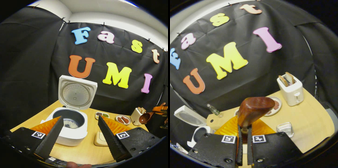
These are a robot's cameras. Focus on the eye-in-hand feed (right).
The toaster @ (290, 90) vs the point at (188, 49): is the first one farther from the camera?
no

What's the camera's distance to the point at (262, 55)?
The picture puts the point at (262, 55) at a depth of 0.677 m.

Give me the range from the camera to the point at (281, 35).
The camera sees the point at (281, 35) at a depth of 0.602 m.

Find the distance between the point at (297, 128) and the camera.
The point at (297, 128) lies at roughly 0.298 m from the camera.

Could you figure out which of the point at (248, 110) and the point at (203, 92) is farther away?
Seen from the camera, of the point at (248, 110) and the point at (203, 92) the further one is the point at (203, 92).

dist the point at (262, 55) to the toaster @ (290, 90)?
The straight-line distance between the point at (262, 55) and the toaster @ (290, 90) is 0.458 m.

What is the depth value of the point at (210, 72)?
The point at (210, 72) has a depth from the camera of 0.684 m.

what's the real distance the point at (297, 128) to the point at (281, 35)
The point at (297, 128) and the point at (281, 35) sit about 0.927 m from each other.

